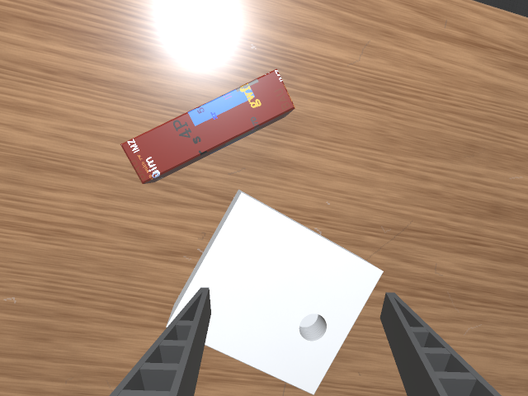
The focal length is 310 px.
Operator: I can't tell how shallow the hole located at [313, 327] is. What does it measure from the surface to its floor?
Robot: 14 mm.
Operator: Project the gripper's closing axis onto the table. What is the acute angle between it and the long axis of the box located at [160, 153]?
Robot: 28°.
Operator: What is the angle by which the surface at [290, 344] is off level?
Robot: 0°.
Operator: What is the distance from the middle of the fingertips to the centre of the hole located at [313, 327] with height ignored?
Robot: 34 mm.
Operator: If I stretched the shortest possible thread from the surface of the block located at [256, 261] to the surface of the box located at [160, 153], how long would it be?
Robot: 23 mm.
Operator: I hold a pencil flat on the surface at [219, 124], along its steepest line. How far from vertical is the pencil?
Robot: 90°.
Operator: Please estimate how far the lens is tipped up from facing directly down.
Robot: 9°.
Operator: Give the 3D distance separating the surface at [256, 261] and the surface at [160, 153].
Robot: 66 mm.
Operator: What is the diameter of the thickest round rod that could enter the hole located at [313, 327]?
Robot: 14 mm.
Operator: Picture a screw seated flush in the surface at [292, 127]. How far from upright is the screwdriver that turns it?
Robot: 0°.
